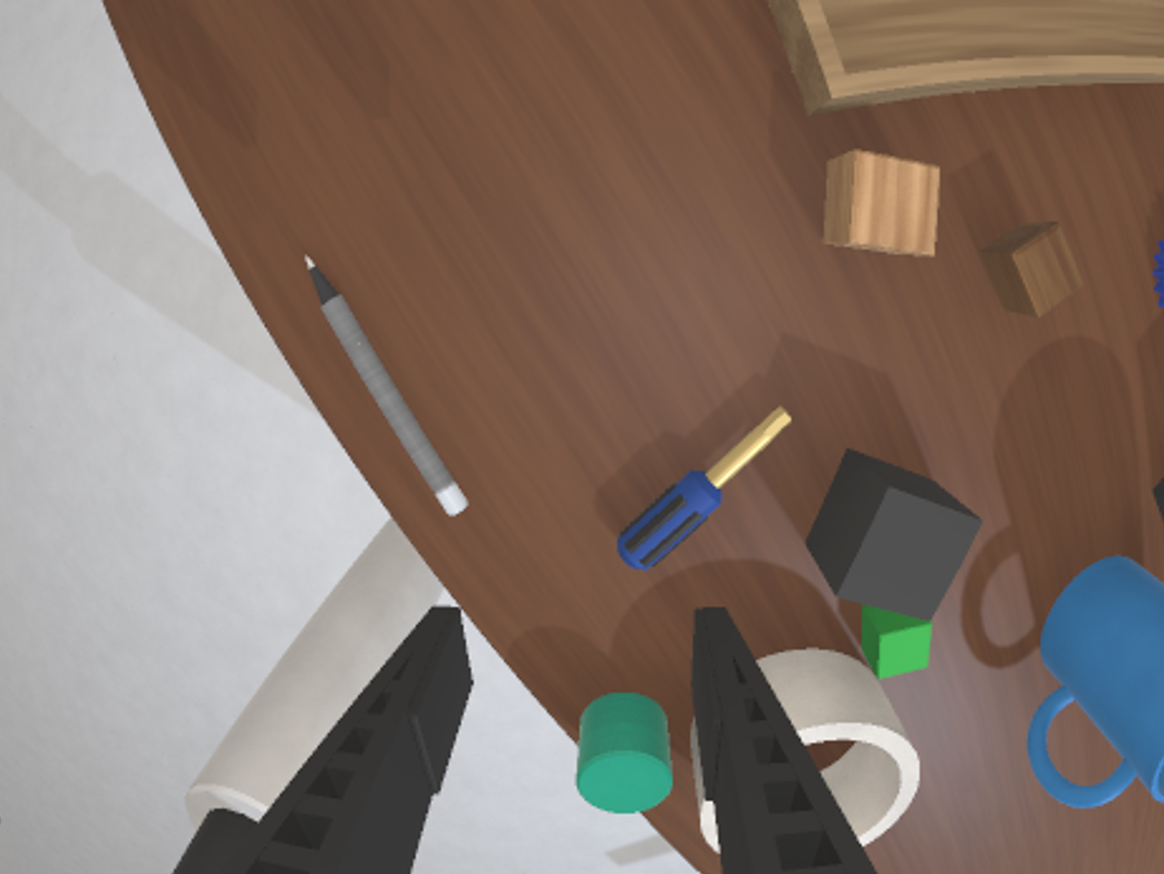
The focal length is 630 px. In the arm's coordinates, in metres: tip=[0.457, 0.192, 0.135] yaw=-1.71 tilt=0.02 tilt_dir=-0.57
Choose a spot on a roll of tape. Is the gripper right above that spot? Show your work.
Roll of tape: at (837, 711)
Spot straight below the gripper: (599, 453)
Error right in the picture ≈ 0.087 m
Error up in the picture ≈ -0.087 m
Picture right, in the arm's axes = (cos(yaw), sin(yaw)) = (cos(-1.71), sin(-1.71)) = (-0.139, -0.990)
Picture up, in the arm's axes = (-sin(yaw), cos(yaw)) = (0.990, -0.139)
Move = error right × picture right + error up × picture up = 0.087 × (-0.139, -0.990) + (-0.087) × (0.990, -0.139) = (-0.098, -0.074) m
New position = tip + move = (0.457, 0.192) + (-0.098, -0.074) = (0.359, 0.118) m
Length of the move = √((-0.098)² + (-0.074)²) = 0.123 m
Lined up (within 0.02 m)? 0.123 ≥ 0.02, so no
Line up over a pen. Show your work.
Pen: at (386, 394)
Spot straight below the gripper: (599, 453)
Error right in the picture ≈ -0.073 m
Error up in the picture ≈ 0.026 m
Picture right, in the arm's axes = (cos(yaw), sin(yaw)) = (cos(-1.71), sin(-1.71)) = (-0.139, -0.990)
Picture up, in the arm's axes = (-sin(yaw), cos(yaw)) = (0.990, -0.139)
Move = error right × picture right + error up × picture up = -0.073 × (-0.139, -0.990) + 0.026 × (0.990, -0.139) = (0.036, 0.069) m
New position = tip + move = (0.457, 0.192) + (0.036, 0.069) = (0.493, 0.261) m
Length of the move = √(0.036² + 0.069²) = 0.078 m
Lined up before moving (within 0.02 m)? 0.078 ≥ 0.02, so no
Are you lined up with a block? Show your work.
Block: at (890, 537)
Spot straight below the gripper: (599, 453)
Error right in the picture ≈ 0.094 m
Error up in the picture ≈ -0.016 m
Picture right, in the arm's axes = (cos(yaw), sin(yaw)) = (cos(-1.71), sin(-1.71)) = (-0.139, -0.990)
Picture up, in the arm's axes = (-sin(yaw), cos(yaw)) = (0.990, -0.139)
Move = error right × picture right + error up × picture up = 0.094 × (-0.139, -0.990) + (-0.016) × (0.990, -0.139) = (-0.029, -0.091) m
New position = tip + move = (0.457, 0.192) + (-0.029, -0.091) = (0.428, 0.101) m
Length of the move = √((-0.029)² + (-0.091)²) = 0.096 m
Lined up (within 0.02 m)? 0.096 ≥ 0.02, so no
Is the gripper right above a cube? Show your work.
Cube: at (880, 202)
Spot straight below the gripper: (599, 453)
Error right in the picture ≈ 0.086 m
Error up in the picture ≈ 0.088 m
Picture right, in the arm's axes = (cos(yaw), sin(yaw)) = (cos(-1.71), sin(-1.71)) = (-0.139, -0.990)
Picture up, in the arm's axes = (-sin(yaw), cos(yaw)) = (0.990, -0.139)
Move = error right × picture right + error up × picture up = 0.086 × (-0.139, -0.990) + 0.088 × (0.990, -0.139) = (0.075, -0.097) m
New position = tip + move = (0.457, 0.192) + (0.075, -0.097) = (0.532, 0.095) m
Length of the move = √(0.075² + (-0.097)²) = 0.123 m
Lined up (within 0.02 m)? 0.123 ≥ 0.02, so no
